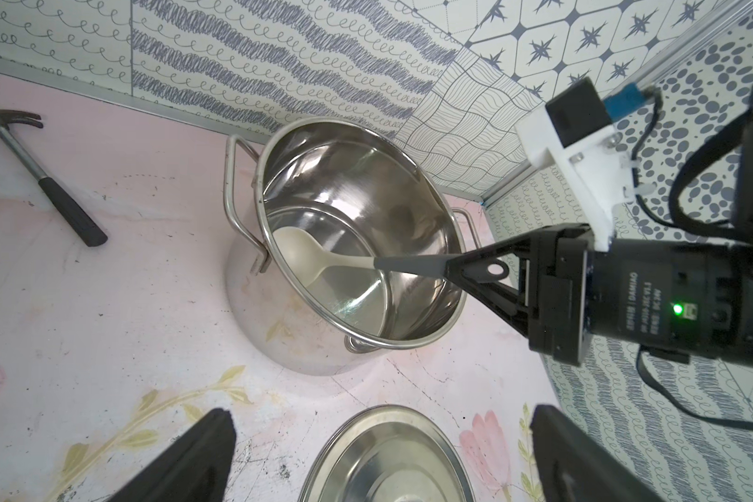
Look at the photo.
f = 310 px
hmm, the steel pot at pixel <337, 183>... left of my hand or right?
left
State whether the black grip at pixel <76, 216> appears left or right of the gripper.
left
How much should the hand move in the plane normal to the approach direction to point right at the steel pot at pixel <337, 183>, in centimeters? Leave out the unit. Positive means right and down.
(-6.7, 4.4)
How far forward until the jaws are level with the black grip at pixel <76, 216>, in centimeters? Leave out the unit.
23.7
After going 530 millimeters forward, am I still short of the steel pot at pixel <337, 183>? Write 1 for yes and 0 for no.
0
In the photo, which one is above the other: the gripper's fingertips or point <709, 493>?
the gripper's fingertips
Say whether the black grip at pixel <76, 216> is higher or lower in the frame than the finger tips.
higher
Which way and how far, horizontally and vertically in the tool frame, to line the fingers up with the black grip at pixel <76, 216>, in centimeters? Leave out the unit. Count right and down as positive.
(-31.3, 3.0)
